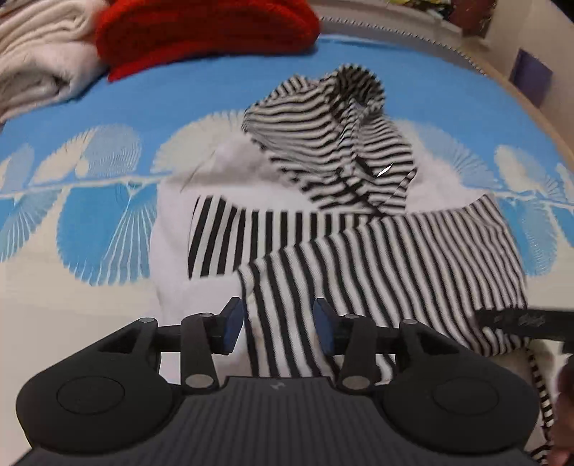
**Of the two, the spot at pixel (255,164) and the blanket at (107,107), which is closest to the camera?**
the spot at pixel (255,164)

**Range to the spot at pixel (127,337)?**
approx. 79 millimetres

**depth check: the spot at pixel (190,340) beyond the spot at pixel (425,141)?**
no

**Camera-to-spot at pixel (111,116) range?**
approx. 424 millimetres

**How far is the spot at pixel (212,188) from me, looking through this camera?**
approx. 305 millimetres

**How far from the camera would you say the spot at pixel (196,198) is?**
approx. 289 millimetres

